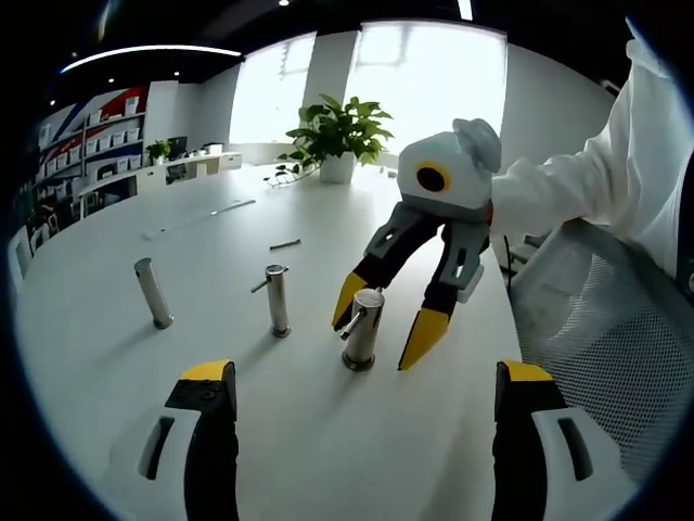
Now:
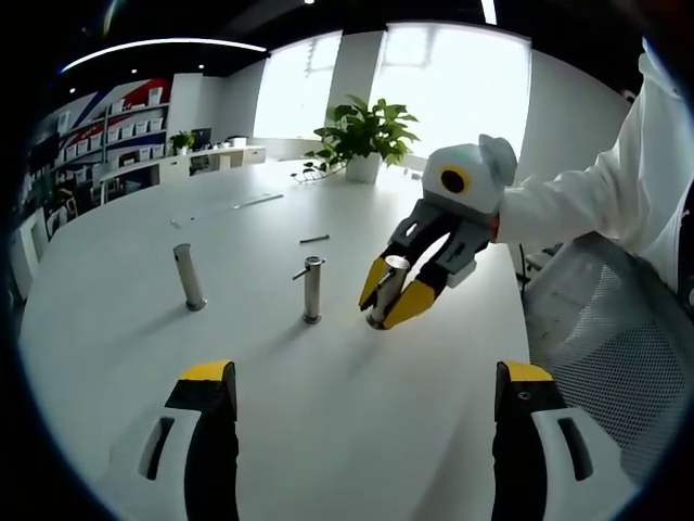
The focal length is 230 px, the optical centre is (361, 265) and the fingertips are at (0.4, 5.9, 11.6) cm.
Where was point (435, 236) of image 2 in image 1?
[417, 243]
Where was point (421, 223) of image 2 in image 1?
[399, 229]
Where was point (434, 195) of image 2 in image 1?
[412, 198]
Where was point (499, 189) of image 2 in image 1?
[485, 179]
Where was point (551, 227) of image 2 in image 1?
[546, 212]
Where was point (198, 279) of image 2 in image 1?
[162, 295]
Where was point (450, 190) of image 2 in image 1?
[429, 189]
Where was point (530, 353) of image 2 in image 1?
[522, 350]
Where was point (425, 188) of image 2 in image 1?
[402, 190]
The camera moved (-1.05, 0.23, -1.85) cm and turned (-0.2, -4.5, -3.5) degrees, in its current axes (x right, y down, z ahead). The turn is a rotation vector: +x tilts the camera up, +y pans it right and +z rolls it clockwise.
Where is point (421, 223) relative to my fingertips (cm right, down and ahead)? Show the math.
Same point in image 1: (399, 229)
Lens distortion: small
Without the rotation = (399, 229) rotated by (0.2, 4.5, 3.5) degrees = (420, 231)
Disparity in y = 231 - 223 = 8 px, too small to triangulate
Depth ≈ 21.5 cm
Right of the camera ≈ 5.8 cm
Down from the camera ≈ -4.1 cm
From the fingertips = (right, down, depth) - fingertips = (5.8, -4.1, 21.5) - (0.4, 5.9, 11.6) = (5.4, -10.0, 9.9) cm
If I closed now, would that point be between the fingertips? no
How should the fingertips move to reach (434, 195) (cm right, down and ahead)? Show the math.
Same point in image 1: (412, 198)
Lens distortion: small
Without the rotation = (412, 198) rotated by (0.2, 4.5, 3.5) degrees = (436, 200)
Disparity in y = 200 - 195 = 5 px, too small to triangulate
Depth ≈ 20.7 cm
Right of the camera ≈ 7.1 cm
Down from the camera ≈ -6.7 cm
From the fingertips = (right, down, depth) - fingertips = (7.1, -6.7, 20.7) - (0.4, 5.9, 11.6) = (6.7, -12.6, 9.1) cm
If I closed now, would that point be between the fingertips? no
